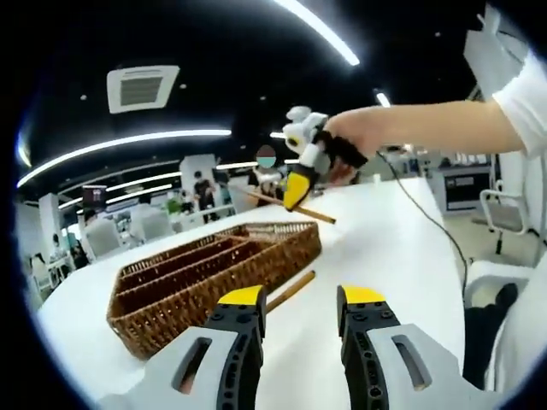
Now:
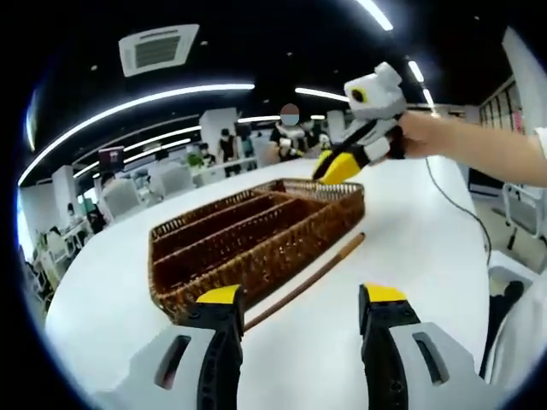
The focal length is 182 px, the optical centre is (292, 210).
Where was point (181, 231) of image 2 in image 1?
[145, 271]
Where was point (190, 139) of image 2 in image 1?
[171, 185]
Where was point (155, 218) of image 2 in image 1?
[130, 258]
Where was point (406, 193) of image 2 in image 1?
[370, 224]
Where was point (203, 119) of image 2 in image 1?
[183, 164]
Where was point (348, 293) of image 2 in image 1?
[286, 331]
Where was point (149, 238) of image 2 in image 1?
[118, 275]
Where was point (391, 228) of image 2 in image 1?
[346, 262]
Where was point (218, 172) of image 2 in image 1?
[197, 219]
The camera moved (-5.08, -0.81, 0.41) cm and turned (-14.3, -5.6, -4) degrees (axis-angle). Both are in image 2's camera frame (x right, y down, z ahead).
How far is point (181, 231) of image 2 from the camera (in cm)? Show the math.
Same point in image 1: (145, 271)
Lens distortion: too large to triangulate
Depth ≈ 25.4 cm
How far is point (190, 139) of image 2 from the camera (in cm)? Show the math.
Same point in image 1: (171, 185)
Lens distortion: too large to triangulate
Depth ≈ 348.9 cm
